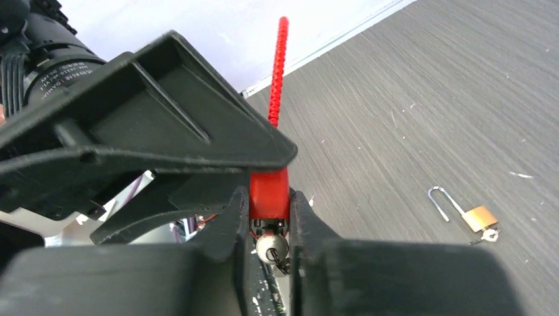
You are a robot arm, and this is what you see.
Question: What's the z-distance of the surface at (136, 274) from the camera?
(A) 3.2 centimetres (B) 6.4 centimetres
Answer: A

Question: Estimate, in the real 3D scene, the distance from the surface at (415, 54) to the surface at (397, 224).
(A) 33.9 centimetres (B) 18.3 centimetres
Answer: A

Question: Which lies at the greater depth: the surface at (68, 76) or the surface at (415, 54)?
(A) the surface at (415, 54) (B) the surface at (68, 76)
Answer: A

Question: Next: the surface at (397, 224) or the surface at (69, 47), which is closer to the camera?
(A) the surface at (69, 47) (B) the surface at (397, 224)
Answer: A

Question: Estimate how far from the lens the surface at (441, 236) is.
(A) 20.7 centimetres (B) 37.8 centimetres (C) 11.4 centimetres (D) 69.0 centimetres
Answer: B

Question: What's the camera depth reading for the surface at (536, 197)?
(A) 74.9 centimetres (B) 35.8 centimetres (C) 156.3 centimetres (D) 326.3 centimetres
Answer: B

